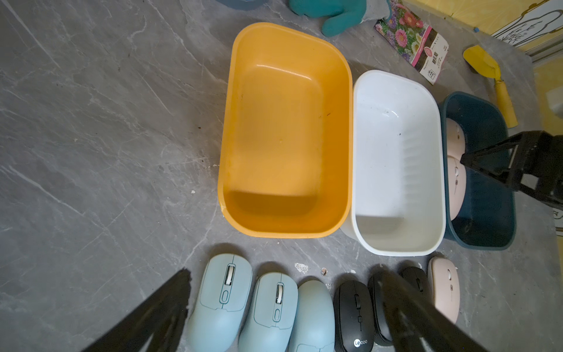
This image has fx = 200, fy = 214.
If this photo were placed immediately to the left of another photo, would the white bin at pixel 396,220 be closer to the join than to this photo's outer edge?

yes

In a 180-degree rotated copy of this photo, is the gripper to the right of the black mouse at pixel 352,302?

yes

